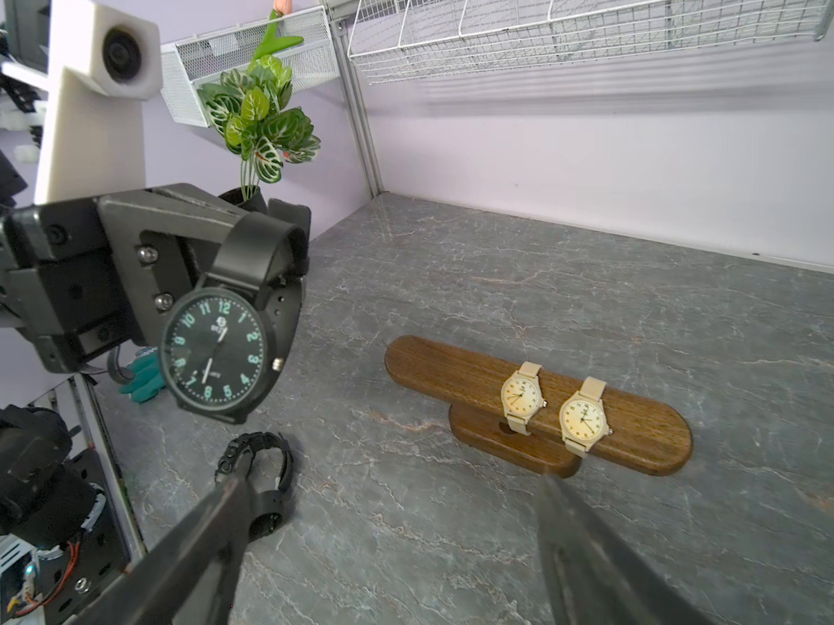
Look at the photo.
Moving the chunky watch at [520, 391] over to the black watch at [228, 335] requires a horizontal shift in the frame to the left.
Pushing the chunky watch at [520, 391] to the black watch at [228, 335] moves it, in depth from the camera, closer
